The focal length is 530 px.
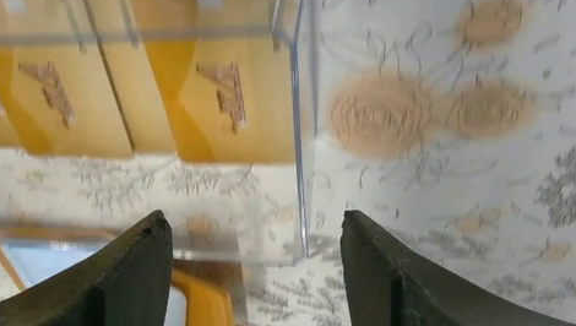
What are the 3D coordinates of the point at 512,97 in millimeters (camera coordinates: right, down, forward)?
(87, -25, 210)

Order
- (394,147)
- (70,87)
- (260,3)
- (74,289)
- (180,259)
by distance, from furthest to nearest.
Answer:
(180,259) → (394,147) → (70,87) → (260,3) → (74,289)

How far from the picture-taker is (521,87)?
0.675ft

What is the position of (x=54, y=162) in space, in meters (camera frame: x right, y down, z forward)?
(-0.118, 0.000, 0.261)

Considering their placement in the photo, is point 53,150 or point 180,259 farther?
point 180,259

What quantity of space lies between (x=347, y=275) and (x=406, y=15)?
9.9cm

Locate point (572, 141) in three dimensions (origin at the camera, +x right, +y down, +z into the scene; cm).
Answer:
(11.5, -0.9, 22.1)

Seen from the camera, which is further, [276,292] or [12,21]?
[276,292]

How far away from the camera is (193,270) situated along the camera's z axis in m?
0.311

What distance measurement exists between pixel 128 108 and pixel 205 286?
0.101 meters

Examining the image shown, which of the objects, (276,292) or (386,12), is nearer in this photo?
(386,12)

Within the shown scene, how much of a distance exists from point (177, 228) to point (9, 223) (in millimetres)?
104

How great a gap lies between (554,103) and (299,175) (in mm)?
109

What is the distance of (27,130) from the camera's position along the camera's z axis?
23.0 centimetres

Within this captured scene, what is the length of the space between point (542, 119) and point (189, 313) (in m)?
0.191

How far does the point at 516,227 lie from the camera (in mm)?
259

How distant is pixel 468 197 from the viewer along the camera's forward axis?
248 mm

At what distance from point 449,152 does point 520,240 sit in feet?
0.228

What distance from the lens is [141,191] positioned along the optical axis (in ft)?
0.884

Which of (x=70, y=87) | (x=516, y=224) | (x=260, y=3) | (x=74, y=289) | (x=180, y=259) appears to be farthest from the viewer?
(x=180, y=259)

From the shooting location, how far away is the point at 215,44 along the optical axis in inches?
7.41

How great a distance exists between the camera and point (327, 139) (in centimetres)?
23.3

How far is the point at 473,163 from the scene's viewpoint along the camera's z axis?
0.234 m
